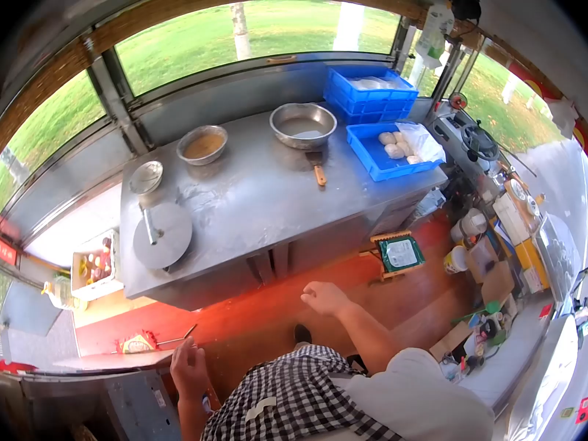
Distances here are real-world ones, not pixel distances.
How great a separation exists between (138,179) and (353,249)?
134.9cm

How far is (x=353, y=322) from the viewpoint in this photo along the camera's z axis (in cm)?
42.7

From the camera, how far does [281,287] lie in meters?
1.39

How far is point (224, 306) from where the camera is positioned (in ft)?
4.52

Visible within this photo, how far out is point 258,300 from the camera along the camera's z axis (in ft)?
4.52

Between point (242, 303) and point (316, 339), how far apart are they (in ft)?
1.78

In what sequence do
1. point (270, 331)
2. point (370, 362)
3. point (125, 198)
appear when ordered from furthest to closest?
point (270, 331), point (125, 198), point (370, 362)

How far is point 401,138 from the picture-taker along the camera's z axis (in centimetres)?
99.9

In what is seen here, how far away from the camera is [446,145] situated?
5.560 ft

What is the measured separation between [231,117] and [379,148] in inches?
30.99

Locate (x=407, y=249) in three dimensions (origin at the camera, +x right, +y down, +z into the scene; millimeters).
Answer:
(745, 182, 1347)

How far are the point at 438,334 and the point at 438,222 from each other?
1.05 m

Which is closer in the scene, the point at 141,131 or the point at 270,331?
the point at 141,131

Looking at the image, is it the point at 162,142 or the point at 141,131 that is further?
the point at 162,142

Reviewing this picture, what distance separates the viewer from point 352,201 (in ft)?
2.76

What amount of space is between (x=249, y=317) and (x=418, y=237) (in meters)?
1.49

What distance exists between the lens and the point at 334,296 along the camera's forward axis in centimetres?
49.8

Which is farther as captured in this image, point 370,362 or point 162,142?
point 162,142

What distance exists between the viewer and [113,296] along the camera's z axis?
1335 millimetres

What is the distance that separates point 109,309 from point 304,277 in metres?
1.74

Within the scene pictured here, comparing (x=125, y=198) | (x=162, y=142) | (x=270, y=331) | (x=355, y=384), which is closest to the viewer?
(x=355, y=384)

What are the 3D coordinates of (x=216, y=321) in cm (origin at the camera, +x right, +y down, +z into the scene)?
(-52.7, 67.3, 136.1)

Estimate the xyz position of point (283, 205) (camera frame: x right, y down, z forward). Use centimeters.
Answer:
(-3.7, -5.2, 81.0)
